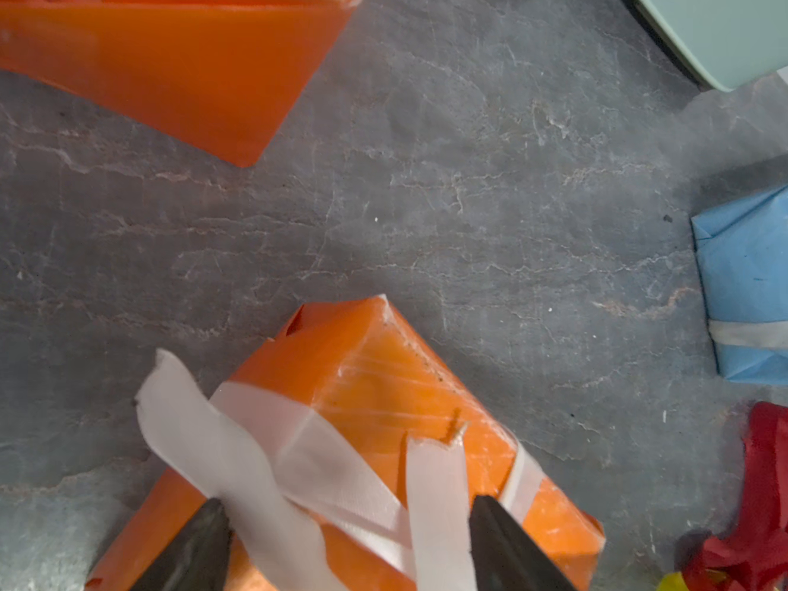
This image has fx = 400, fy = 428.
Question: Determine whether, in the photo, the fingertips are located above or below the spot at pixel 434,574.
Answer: above

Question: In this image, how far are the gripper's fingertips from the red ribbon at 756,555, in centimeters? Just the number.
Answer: 42.1

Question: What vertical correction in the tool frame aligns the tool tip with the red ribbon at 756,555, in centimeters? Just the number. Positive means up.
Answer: -23.4

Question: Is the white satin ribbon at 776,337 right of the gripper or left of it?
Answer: right

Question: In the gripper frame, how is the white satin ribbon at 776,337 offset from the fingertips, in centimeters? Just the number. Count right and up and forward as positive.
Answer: [32.5, -8.1, 18.8]

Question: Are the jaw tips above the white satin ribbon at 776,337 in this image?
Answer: no

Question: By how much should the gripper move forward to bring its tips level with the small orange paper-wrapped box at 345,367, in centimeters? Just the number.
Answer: 2.9

